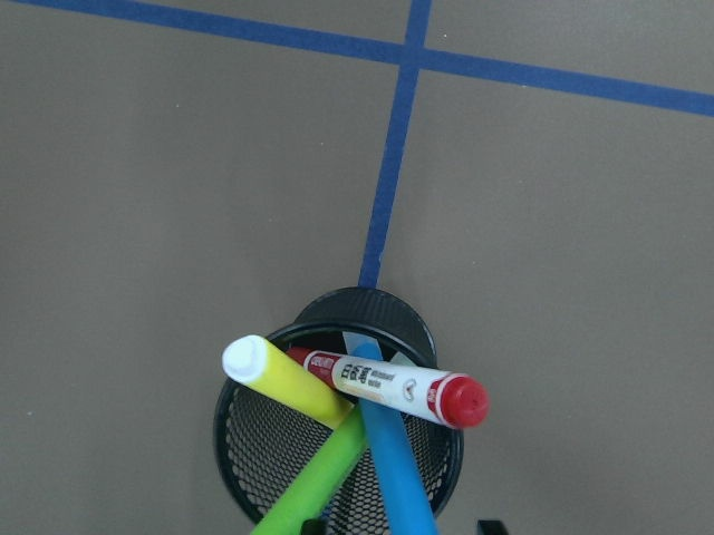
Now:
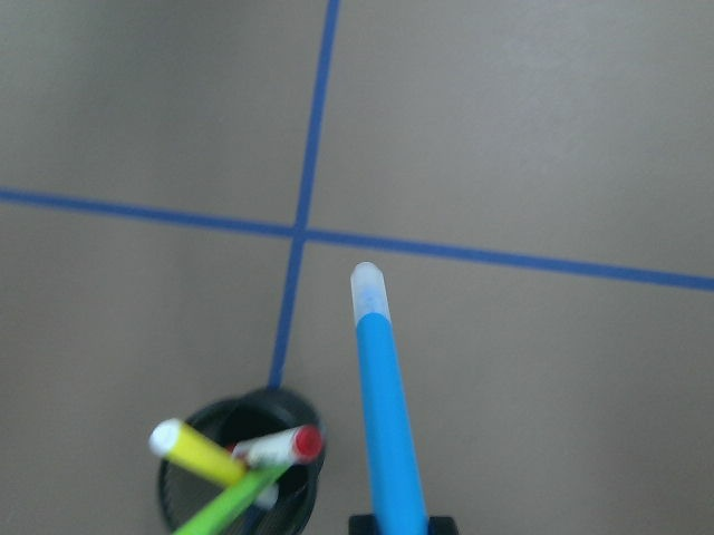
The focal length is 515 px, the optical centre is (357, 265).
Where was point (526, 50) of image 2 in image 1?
out of view
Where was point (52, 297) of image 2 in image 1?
[101, 69]
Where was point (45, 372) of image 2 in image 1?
[96, 176]
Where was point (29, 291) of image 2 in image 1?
[68, 58]
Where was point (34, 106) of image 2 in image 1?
out of view
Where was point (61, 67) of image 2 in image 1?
out of view
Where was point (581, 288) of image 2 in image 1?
out of view
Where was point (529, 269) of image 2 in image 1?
out of view
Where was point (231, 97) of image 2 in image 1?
out of view
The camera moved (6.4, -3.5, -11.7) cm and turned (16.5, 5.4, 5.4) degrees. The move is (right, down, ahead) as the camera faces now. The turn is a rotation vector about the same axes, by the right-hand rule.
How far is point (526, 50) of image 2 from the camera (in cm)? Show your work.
Same point in image 1: out of view, so can't triangulate
Depth: about 42.8 cm
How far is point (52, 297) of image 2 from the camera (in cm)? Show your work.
Same point in image 1: (101, 69)
Lens distortion: small
Corrected for the turn = (101, 69) rotated by (-16.5, -5.4, -5.4) degrees = (44, 246)
Shift in y = 246 - 297 = -51 px
Pixels from centre = 246 - 265 = -19 px
Depth = (focal length * move down - pixels from centre * move ahead) / shift = (515 * (-3.5) - (-19) * (-11.7)) / (-51) = (-1802.5 - 222.3) / (-51) = -2024.8 / (-51) = 39.7 cm
